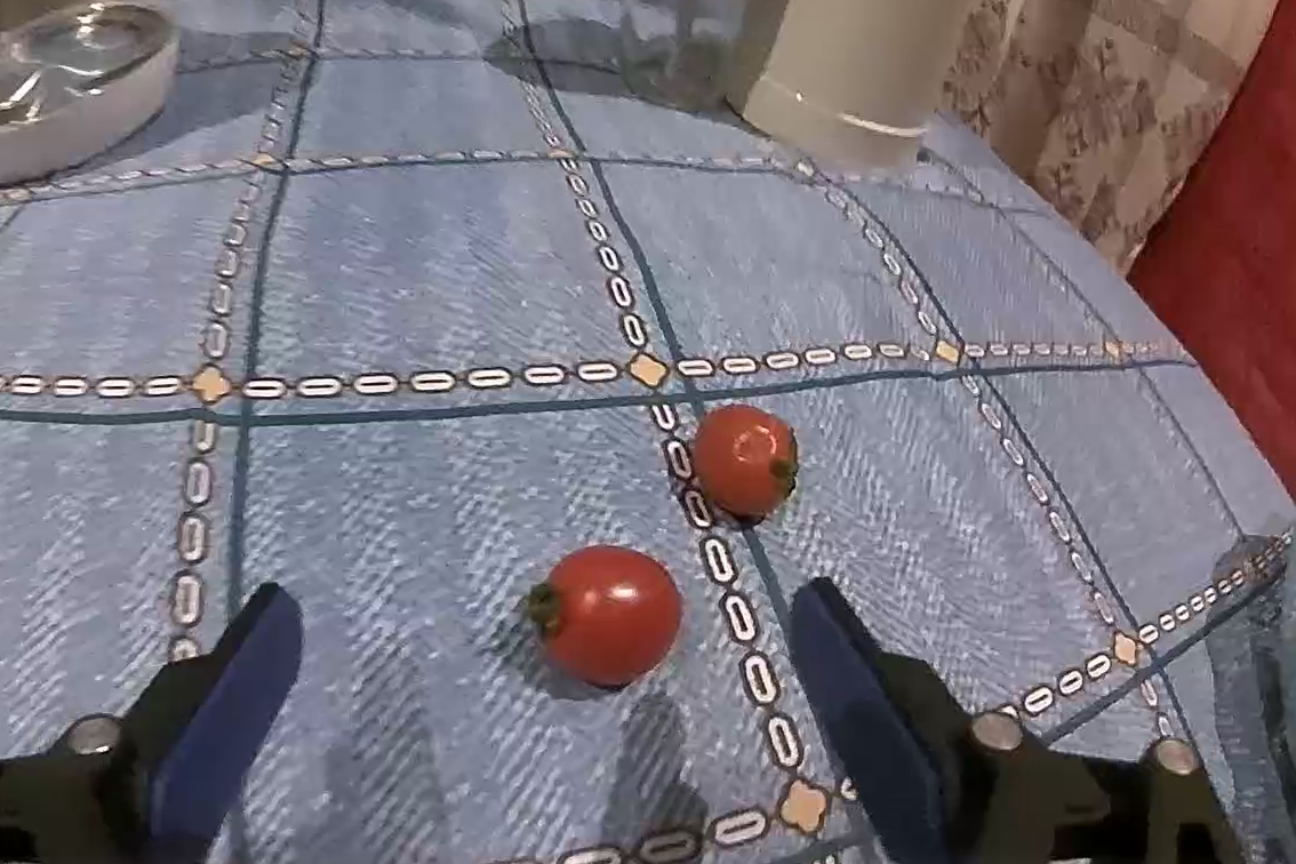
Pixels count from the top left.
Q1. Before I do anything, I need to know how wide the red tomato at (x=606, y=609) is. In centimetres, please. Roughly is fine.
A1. 3 cm

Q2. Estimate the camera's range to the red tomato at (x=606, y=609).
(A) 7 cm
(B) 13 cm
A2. (B)

